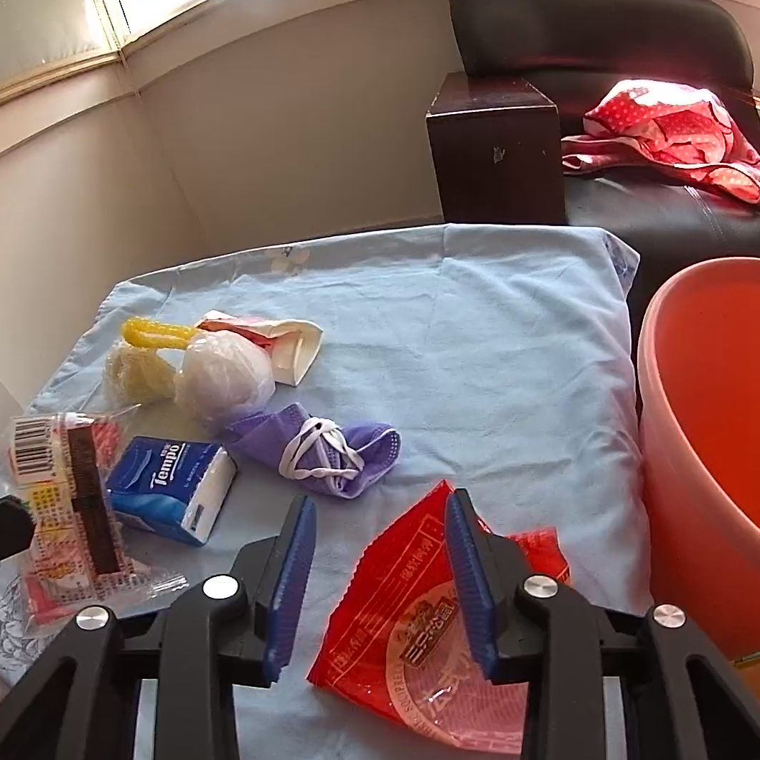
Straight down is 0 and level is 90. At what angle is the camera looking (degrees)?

47

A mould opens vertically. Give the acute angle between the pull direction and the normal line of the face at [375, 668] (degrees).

7

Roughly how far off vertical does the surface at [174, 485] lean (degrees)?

85

